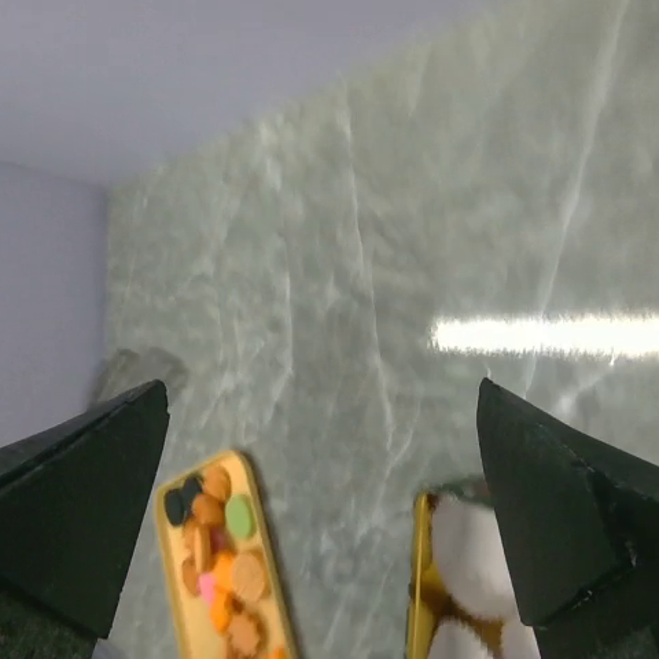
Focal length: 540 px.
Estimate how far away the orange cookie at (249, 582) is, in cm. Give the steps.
Real size ≈ 4.7 cm
Endpoints: (249, 552), (249, 603)
Size in the image = 603 − 552 = 51 px
Depth = focal length × real size ÷ size in the image = 540 × 4.7 ÷ 51 = 49.8 cm
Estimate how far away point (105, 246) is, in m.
0.861
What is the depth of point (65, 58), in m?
0.471
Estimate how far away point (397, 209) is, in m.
0.426
